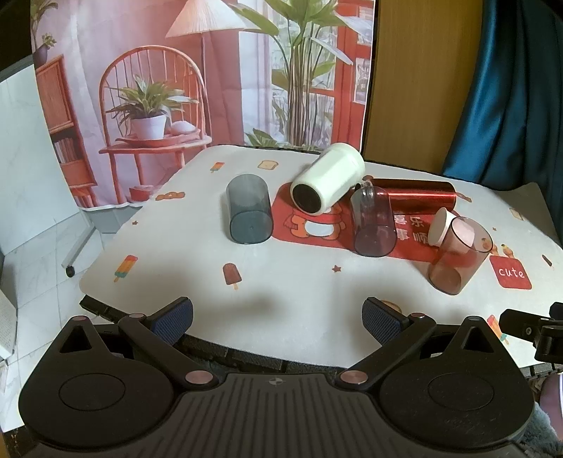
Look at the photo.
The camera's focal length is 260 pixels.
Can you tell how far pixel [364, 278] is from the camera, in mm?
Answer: 319 mm
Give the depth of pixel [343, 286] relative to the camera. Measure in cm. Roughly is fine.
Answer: 31 cm
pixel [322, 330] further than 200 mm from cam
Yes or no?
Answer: yes
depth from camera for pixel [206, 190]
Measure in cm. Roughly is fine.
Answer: 47 cm
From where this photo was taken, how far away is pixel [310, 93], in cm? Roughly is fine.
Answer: 67 cm
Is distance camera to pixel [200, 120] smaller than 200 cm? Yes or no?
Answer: yes
